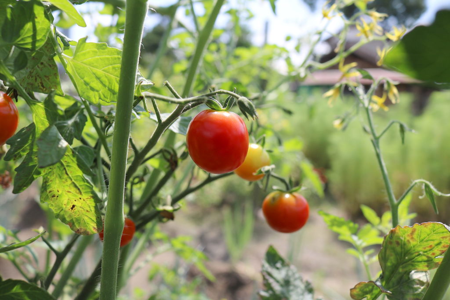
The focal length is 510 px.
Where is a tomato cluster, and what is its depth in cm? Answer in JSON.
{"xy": [243, 160], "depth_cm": 31.7}
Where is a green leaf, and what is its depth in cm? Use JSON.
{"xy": [71, 195], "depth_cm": 28.2}
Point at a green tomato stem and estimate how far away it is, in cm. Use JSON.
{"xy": [382, 168], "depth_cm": 39.9}
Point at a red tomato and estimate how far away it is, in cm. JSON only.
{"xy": [217, 141], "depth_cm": 29.7}
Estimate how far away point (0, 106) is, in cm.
28.1
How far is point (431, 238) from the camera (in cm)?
32.3
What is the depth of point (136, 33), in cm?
24.6
